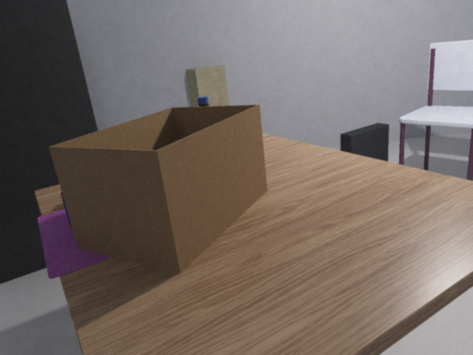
point (129, 186) or point (297, 324) in front ... point (297, 324)
3D dist point (129, 186) to point (146, 237) (inches) ... 4
farther target (point (468, 16), point (340, 277)) ... point (468, 16)
point (340, 277) / point (299, 225) distance (inches) ... 7
distance camera to point (271, 66) (inches) ... 127
